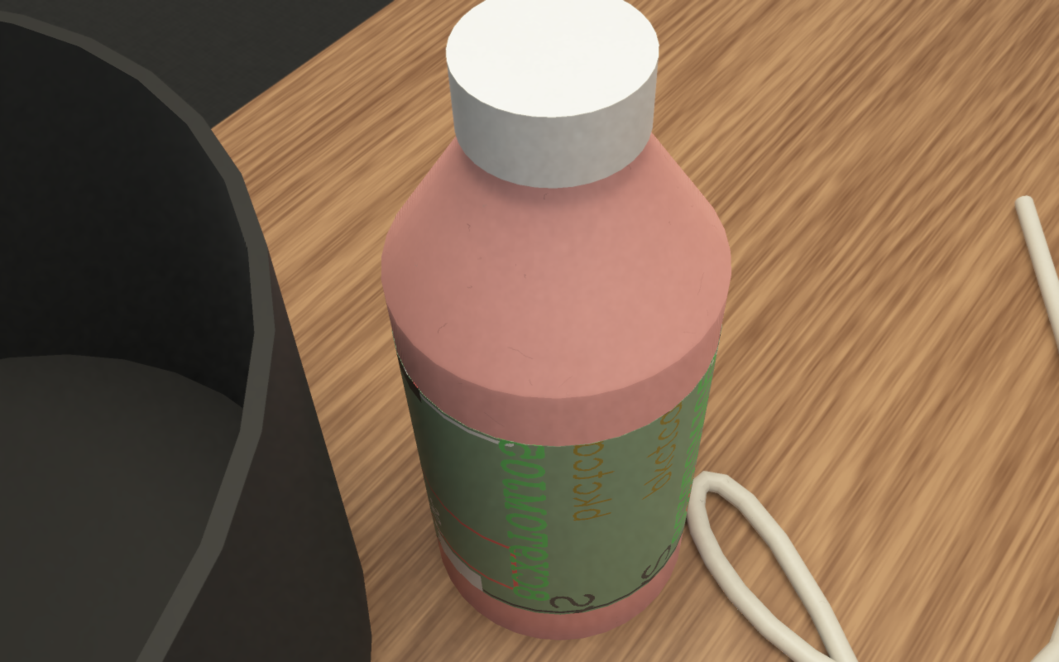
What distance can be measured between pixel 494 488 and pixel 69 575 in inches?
4.87

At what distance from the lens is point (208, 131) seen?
0.179 metres

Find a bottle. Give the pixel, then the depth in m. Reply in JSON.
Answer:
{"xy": [557, 319], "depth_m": 0.157}

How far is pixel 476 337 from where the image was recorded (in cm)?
16.2

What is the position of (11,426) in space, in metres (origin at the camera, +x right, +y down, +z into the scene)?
(-0.138, 0.025, 0.276)

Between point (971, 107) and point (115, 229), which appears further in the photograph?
point (971, 107)

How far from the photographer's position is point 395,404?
0.925ft

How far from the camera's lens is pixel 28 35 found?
0.200 m

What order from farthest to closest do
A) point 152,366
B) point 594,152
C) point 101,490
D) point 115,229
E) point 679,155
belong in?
point 679,155, point 152,366, point 101,490, point 115,229, point 594,152

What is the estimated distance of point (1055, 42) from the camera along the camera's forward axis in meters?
0.369

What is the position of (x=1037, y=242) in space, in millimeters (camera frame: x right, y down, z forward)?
(149, -26, 304)

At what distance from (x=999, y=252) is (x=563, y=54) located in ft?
0.697

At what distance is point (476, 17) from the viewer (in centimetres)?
15.1

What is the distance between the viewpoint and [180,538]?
254 millimetres

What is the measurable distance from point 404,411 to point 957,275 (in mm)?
165

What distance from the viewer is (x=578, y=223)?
153mm

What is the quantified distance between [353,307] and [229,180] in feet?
0.438

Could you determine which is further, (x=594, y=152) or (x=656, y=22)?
(x=656, y=22)
